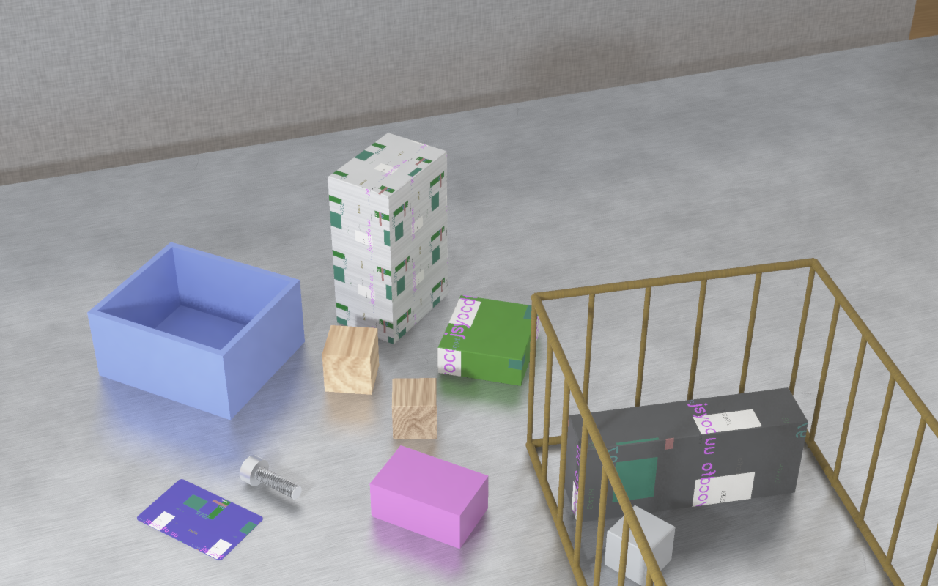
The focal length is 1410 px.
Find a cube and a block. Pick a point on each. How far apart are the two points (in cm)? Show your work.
Cube: pixel (350, 360), depth ≈ 121.5 cm
Block: pixel (429, 496), depth ≈ 108.2 cm
Offset in the image plane ≈ 12.1 cm
Depth offset = 121.5 − 108.2 = 13.3 cm
Total distance = √(offset in the image plane² + depth offset²) = √(12.1² + 13.3²) = 18.0 cm
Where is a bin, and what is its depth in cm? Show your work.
Location: (202, 316)
Edges: (105, 296), (289, 358)
Span in pixels = √((289 − 105)² + (358 − 296)²) = 194 px
Physical span ≈ 16.8 cm
Depth = focal length × physical span ÷ span in pixels = 1410 × 16.8 ÷ 194 = 122.1 cm
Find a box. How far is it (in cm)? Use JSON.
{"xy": [691, 452], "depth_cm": 108.7}
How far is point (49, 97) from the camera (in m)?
1.60
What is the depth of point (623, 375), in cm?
125.8
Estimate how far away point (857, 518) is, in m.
1.10
